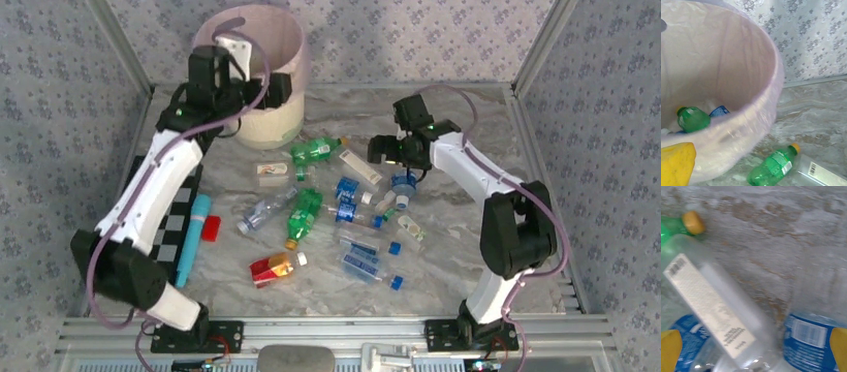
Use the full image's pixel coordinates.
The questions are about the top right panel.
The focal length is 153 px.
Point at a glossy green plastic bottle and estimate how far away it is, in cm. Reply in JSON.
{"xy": [772, 170], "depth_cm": 34.5}
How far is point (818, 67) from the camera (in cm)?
62.5
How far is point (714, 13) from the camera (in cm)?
28.0
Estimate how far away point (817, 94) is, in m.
0.60
